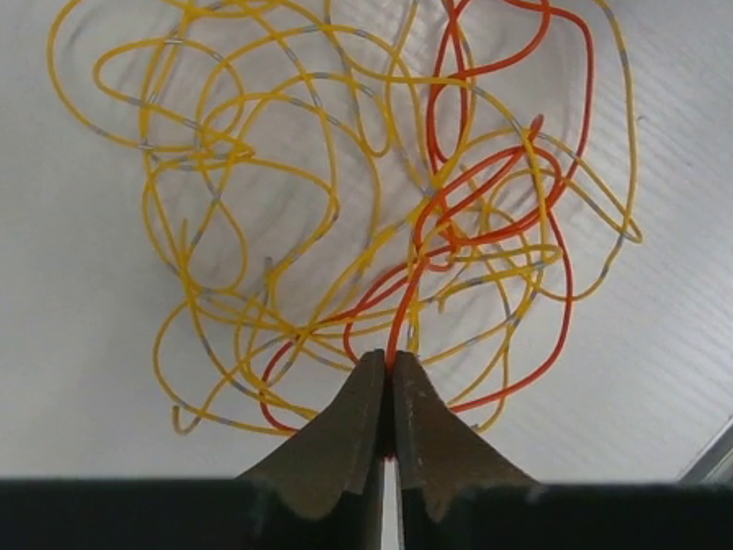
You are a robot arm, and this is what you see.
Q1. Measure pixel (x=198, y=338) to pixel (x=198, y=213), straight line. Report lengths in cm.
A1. 4.2 centimetres.

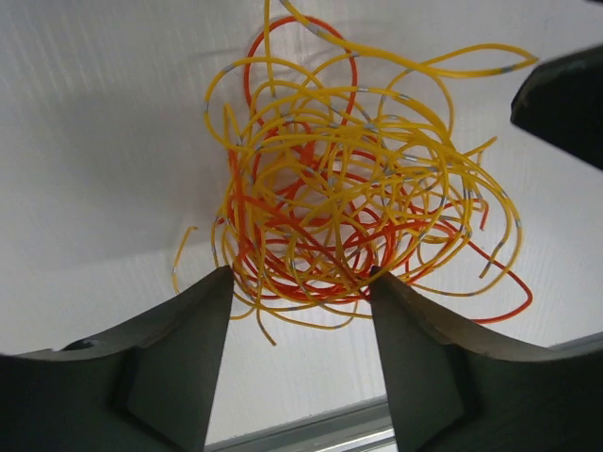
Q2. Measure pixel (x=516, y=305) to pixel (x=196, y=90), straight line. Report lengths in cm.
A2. 22.2 centimetres.

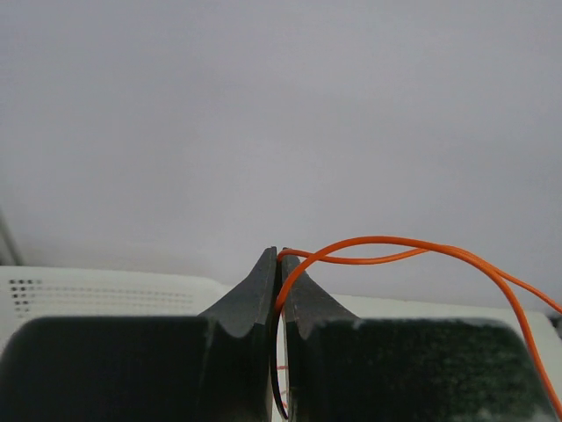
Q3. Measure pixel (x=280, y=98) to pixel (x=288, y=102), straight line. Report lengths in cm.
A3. 1.0 centimetres.

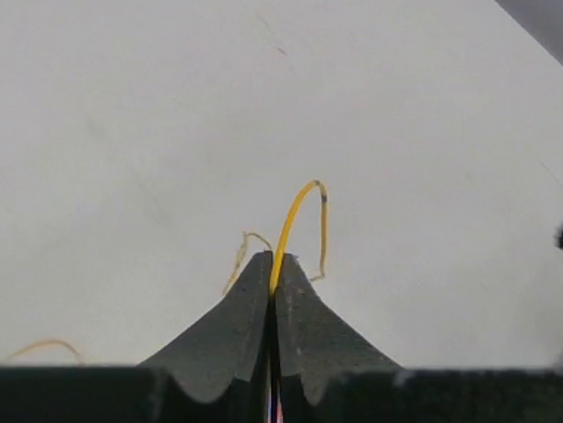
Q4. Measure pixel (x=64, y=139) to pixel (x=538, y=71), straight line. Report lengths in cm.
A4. 54.1 centimetres.

